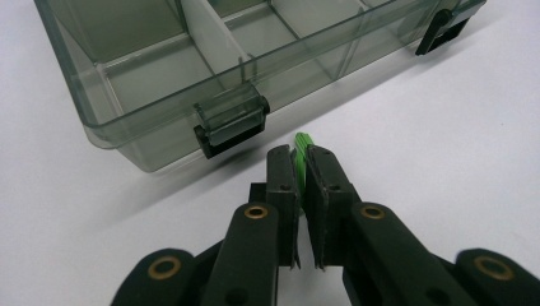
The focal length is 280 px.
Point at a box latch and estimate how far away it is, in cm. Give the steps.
Pixel: (231, 115)
Opposite edges: (195, 134), (266, 104)
Span in pixels = sqrt((266 - 195)^2 + (134 - 104)^2) = 77 px
Real span ≈ 2.6 cm
Depth = focal length * real span / span in pixels = 280 * 2.6 / 77 = 9.5 cm
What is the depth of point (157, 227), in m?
0.104
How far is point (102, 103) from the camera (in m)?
0.099
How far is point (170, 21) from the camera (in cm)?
13.1
